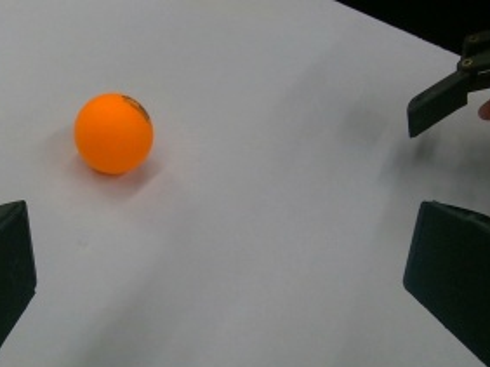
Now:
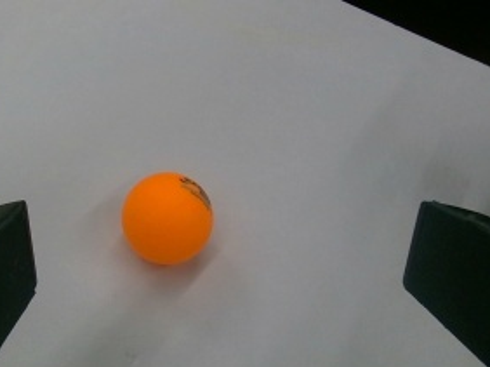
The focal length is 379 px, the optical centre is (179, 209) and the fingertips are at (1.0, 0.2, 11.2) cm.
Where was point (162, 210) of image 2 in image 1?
[107, 121]
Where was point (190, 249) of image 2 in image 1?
[134, 158]
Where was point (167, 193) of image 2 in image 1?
[111, 109]
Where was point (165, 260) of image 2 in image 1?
[113, 169]
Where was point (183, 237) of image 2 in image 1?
[126, 144]
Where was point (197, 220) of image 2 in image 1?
[137, 129]
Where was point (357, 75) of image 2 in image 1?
[292, 38]
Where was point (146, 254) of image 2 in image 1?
[96, 164]
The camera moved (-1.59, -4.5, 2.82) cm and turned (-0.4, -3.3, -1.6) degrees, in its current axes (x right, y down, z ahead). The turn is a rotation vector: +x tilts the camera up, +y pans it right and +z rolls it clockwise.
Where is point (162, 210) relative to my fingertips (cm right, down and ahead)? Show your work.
Same point in image 1: (107, 121)
Lens distortion: small
Without the rotation = (107, 121) rotated by (0.4, 3.3, 1.6) degrees = (132, 117)
Shift in y = 117 - 210 = -93 px
Pixels from centre = 117 - 209 = -92 px
Depth = (focal length · move down - pixels from centre · move ahead) / shift = (379 · (-4.5) - (-92) · 2.82) / (-93) = (-1705.5 - (-259.44)) / (-93) = -1446.06 / (-93) = 15.5 cm
Right of the camera = (x - centre x) · depth / focal length = (162 - 179) · 15.5 / 379 = -0.7 cm
Down from the camera = (y - centre y) · depth / focal length = (210 - 209) · 15.5 / 379 = 0.0 cm
From the fingertips = (right, down, depth) - fingertips = (-0.7, 0.0, 15.5) - (1.0, 0.2, 11.2) = (-1.7, -0.2, 4.3) cm
If I closed now, would that point be between the fingertips? no
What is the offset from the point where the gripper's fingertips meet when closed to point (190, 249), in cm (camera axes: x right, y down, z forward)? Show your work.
Same point in image 1: (134, 158)
Lens distortion: small
Without the rotation = (134, 158) rotated by (0.4, 3.3, 1.6) degrees = (157, 155)
Shift in y = 155 - 249 = -94 px
Pixels from centre = 155 - 209 = -54 px
Depth = (focal length · move down - pixels from centre · move ahead) / shift = (379 · (-4.5) - (-54) · 2.82) / (-94) = (-1705.5 - (-152.28)) / (-94) = -1553.22 / (-94) = 16.5 cm
Right of the camera = (x - centre x) · depth / focal length = (190 - 179) · 16.5 / 379 = 0.5 cm
Down from the camera = (y - centre y) · depth / focal length = (249 - 209) · 16.5 / 379 = 1.7 cm
From the fingertips = (right, down, depth) - fingertips = (0.5, 1.7, 16.5) - (1.0, 0.2, 11.2) = (-0.5, 1.5, 5.3) cm
If I closed now, would that point be between the fingertips? no
